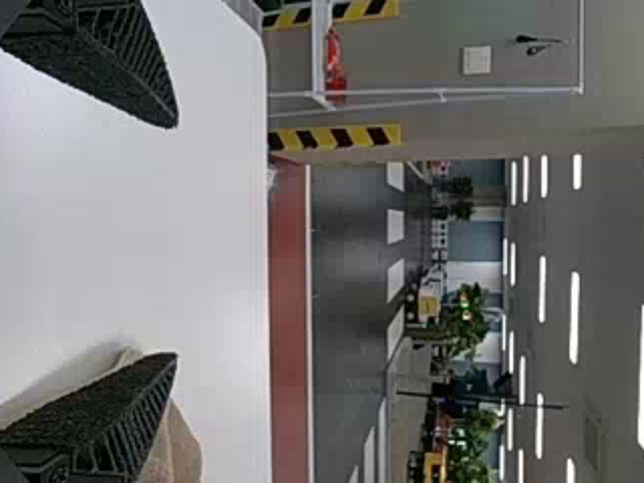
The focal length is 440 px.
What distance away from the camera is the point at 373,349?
5732mm

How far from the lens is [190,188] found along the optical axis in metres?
0.496

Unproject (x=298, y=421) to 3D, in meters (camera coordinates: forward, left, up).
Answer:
(3.102, 0.158, -1.276)

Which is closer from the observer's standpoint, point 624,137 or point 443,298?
point 624,137

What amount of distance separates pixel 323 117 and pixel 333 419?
9.251 feet

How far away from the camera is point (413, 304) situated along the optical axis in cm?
910.5

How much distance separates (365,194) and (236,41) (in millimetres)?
4677

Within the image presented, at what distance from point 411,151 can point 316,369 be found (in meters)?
1.912

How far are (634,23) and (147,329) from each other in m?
2.292

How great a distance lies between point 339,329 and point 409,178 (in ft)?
20.433

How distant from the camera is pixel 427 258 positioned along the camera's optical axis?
477.17 inches

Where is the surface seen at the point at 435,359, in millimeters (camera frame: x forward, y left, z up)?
(10602, -2821, -2911)

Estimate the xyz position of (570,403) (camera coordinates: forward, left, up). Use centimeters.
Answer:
(585.4, -348.9, -227.8)

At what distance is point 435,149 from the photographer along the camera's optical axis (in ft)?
7.965

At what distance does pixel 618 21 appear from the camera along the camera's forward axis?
1807 mm

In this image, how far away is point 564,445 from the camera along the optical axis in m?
6.055

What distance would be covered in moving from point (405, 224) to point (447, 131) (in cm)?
698.2

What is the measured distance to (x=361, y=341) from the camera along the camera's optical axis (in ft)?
16.465

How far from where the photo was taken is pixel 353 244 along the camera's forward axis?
4.624 metres

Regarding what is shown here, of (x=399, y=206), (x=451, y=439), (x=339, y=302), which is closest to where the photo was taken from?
(x=339, y=302)

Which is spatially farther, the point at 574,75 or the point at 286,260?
the point at 286,260

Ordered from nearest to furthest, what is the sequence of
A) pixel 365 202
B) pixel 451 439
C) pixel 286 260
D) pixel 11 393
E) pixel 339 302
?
1. pixel 11 393
2. pixel 286 260
3. pixel 339 302
4. pixel 365 202
5. pixel 451 439

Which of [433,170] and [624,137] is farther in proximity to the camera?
[433,170]
